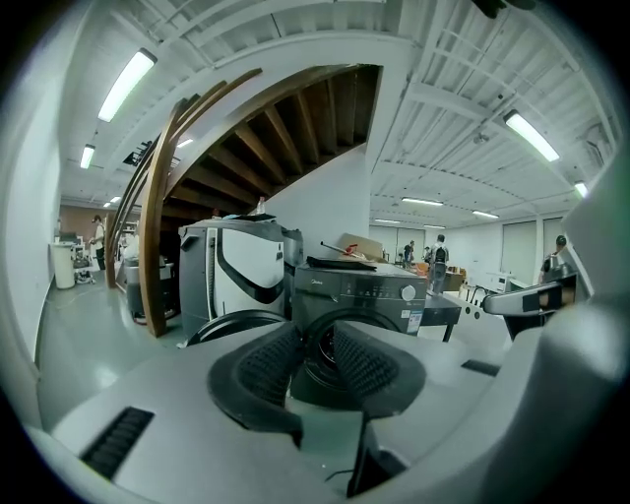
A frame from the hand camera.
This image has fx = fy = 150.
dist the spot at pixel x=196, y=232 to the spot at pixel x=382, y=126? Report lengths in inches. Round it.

roughly 88 inches

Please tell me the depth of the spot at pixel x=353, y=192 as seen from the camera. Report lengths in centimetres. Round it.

roughly 210 centimetres

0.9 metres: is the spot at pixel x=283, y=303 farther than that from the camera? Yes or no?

yes

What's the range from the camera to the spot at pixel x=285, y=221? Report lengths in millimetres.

roughly 2142 millimetres

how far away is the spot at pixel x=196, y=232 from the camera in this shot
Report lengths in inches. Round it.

roughly 31 inches

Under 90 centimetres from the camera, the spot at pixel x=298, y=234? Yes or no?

no

